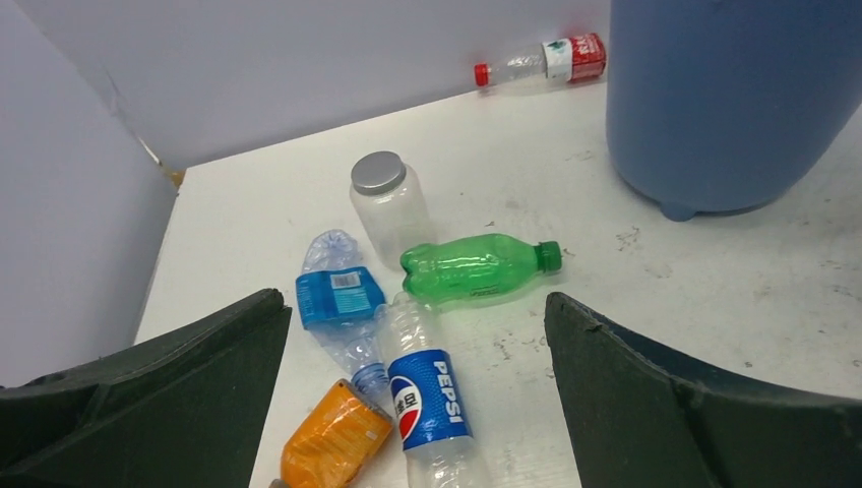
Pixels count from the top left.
Operator: Which direction, right or left, in the camera's frame, would you tell someone to slide the gripper so it sits level with the silver cap near (378, 173) side to side?
a: right b: left
Robot: b: left
Operator: Does the round blue plastic bin near (734, 71) come after or before the image centre in a right-to-left scan?
a: before b: after
Robot: a: before
Operator: If the robot must leave behind whichever item appears nearer the bottom of the photo, which of the silver cap near (378, 173) or the green plastic bottle near (477, 266) does it take?
a: the green plastic bottle b: the silver cap
Robot: b: the silver cap
Operator: To push the silver cap near (378, 173) toward the gripper, which side of it should your hand go on, left or right, as seen from the camera?
a: right b: left
Robot: b: left
Operator: Suppose a robot must pull the round blue plastic bin near (734, 71), not push it, so it lines up with the image centre. Which side of the round blue plastic bin near (734, 71) should the gripper hold, right or left?
a: left b: right
Robot: a: left
